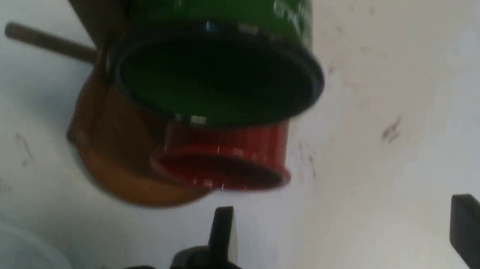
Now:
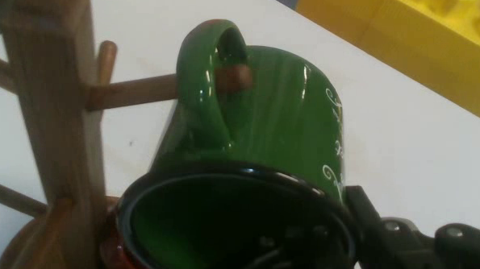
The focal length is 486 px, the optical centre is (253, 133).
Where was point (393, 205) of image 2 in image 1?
[467, 29]
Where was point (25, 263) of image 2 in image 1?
[80, 112]
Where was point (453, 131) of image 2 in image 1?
out of view
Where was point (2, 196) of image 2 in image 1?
[56, 47]
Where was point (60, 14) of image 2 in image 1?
out of view
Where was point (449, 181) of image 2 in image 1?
out of view
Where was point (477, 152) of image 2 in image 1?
out of view
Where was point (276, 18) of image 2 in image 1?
out of view
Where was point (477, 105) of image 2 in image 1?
out of view
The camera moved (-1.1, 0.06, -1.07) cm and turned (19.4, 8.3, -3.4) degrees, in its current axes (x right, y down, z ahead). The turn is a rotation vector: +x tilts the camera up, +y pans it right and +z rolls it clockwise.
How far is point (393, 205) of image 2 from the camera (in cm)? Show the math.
Same point in image 1: (467, 29)
Lens distortion: small
With the camera's turn undone = (467, 29) rotated by (-19.4, -8.3, 3.4) degrees = (386, 207)
Parallax in x = 386 − 393 = -7 px, too small to triangulate
Estimated depth ≈ 48.7 cm
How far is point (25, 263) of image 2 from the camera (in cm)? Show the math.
Same point in image 1: (80, 112)
Lens distortion: small
With the camera's turn undone = (80, 112) rotated by (-19.4, -8.3, 3.4) degrees = (-18, 271)
Parallax in x = -18 − 25 = -43 px
Pixels from centre = -18 − 253 = -271 px
Depth = (focal length × move right − pixels from centre × move ahead) / parallax = (486 × (-1.1) − (-271) × (-1.07)) / (-43) = (-534.6 − 289.97) / (-43) = -824.57 / (-43) = 19.2 cm
